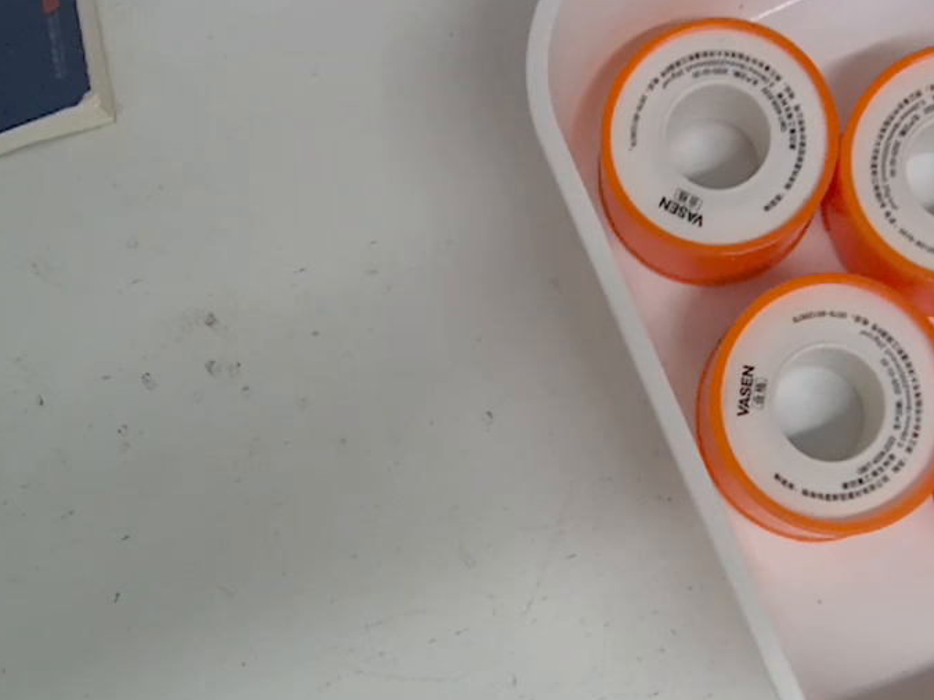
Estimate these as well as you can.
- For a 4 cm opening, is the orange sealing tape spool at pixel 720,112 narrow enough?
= no
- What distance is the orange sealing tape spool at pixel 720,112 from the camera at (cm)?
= 29
